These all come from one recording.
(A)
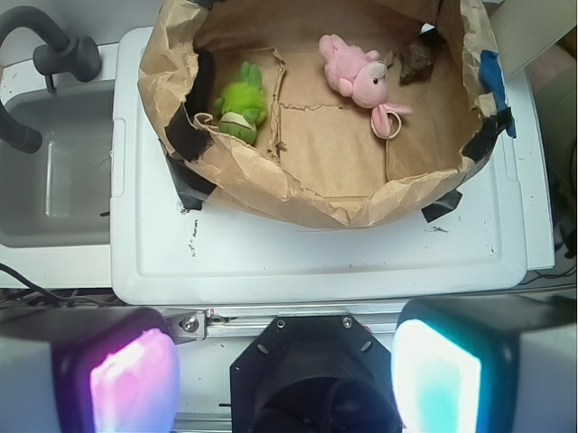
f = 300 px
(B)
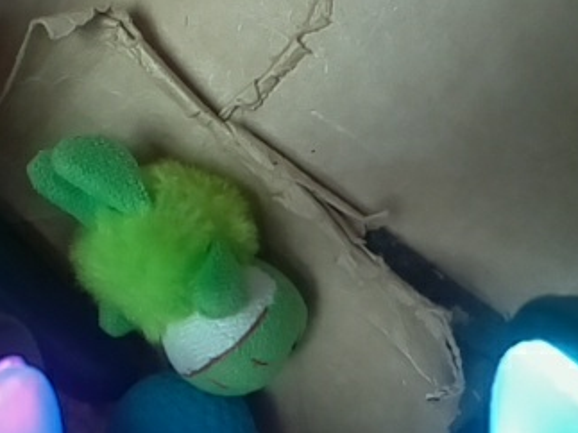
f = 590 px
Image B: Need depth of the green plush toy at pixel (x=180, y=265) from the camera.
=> 12.9 centimetres
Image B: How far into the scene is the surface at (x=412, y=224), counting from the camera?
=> 14.9 centimetres
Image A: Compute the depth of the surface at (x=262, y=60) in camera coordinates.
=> 29.2 centimetres
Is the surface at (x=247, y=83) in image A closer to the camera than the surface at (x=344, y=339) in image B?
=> no
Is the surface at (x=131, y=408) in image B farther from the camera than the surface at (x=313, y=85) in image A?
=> no
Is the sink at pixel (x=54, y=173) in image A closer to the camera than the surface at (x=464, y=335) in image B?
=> no
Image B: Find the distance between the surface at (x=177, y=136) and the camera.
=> 15.2 centimetres
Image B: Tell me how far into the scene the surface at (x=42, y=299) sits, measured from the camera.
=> 16.2 centimetres
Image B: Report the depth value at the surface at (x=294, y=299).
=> 14.5 centimetres
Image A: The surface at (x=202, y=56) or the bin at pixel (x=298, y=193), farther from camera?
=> the surface at (x=202, y=56)
